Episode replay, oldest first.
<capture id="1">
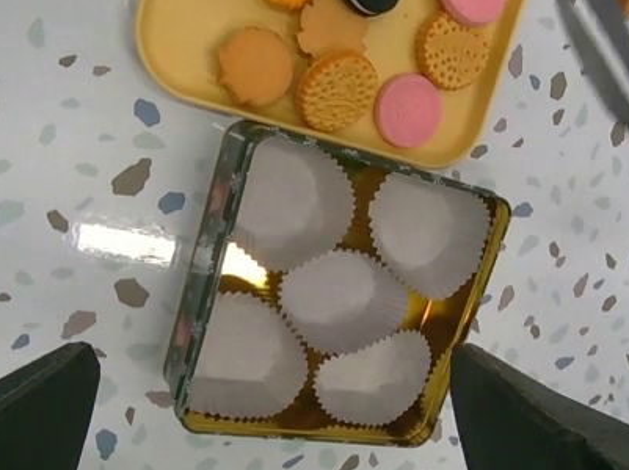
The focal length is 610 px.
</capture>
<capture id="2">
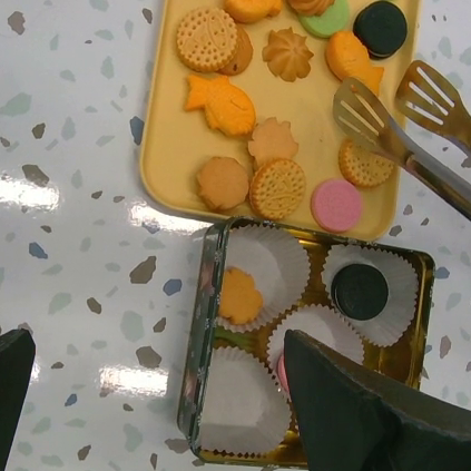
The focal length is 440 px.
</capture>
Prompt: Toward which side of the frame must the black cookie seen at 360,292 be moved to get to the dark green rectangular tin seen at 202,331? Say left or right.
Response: left

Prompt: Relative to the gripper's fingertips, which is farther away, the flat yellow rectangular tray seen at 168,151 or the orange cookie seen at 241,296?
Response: flat yellow rectangular tray

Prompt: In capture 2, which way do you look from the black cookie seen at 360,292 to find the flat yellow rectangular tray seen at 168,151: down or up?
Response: up

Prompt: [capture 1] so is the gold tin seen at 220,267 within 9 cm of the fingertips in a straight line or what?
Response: Nope

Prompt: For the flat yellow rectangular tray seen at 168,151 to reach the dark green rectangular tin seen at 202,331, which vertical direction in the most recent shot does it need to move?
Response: down

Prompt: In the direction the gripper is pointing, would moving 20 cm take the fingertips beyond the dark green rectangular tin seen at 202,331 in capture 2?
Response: Yep

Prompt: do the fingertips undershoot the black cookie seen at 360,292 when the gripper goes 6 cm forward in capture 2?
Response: Yep

